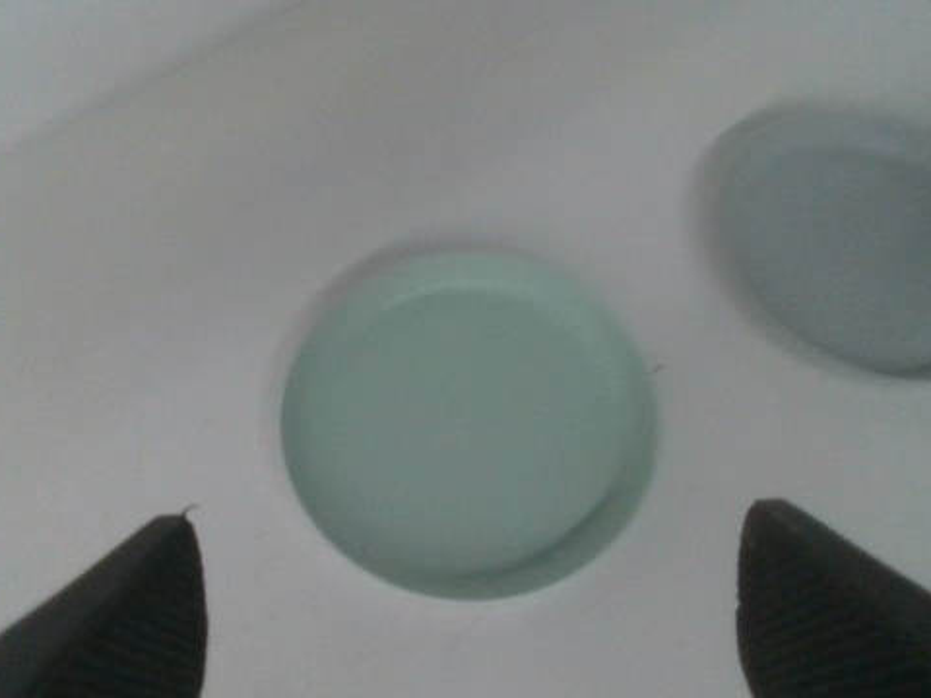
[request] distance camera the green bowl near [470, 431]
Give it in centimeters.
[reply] 44.8 cm
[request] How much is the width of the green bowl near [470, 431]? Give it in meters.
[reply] 0.189 m
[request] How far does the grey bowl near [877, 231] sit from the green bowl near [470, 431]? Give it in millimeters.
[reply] 278 mm
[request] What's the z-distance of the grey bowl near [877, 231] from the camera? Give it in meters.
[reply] 0.523 m
